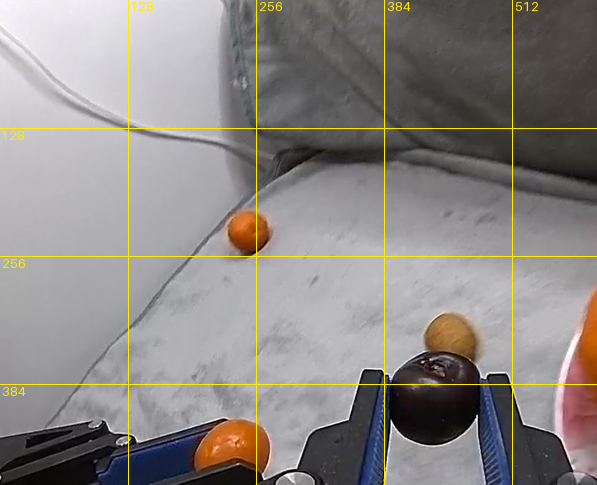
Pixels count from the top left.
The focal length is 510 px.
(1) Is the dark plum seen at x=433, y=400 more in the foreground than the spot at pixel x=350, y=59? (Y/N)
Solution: Y.
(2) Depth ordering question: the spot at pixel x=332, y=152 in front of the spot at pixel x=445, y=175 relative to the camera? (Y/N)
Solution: N.
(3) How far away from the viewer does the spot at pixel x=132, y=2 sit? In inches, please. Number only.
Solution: 17.4
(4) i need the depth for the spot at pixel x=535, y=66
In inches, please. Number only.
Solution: 9.7
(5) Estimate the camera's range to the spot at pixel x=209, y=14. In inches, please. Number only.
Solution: 19.2
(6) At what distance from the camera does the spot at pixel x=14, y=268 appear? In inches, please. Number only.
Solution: 16.9
